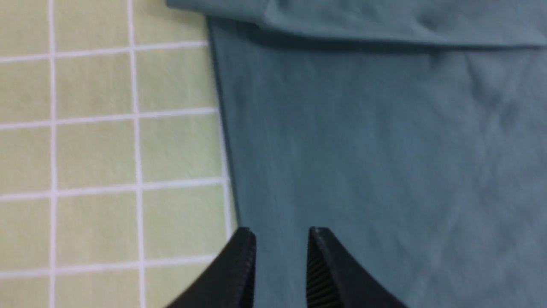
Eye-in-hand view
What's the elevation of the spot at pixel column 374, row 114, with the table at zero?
0 inches.

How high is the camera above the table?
8 inches.

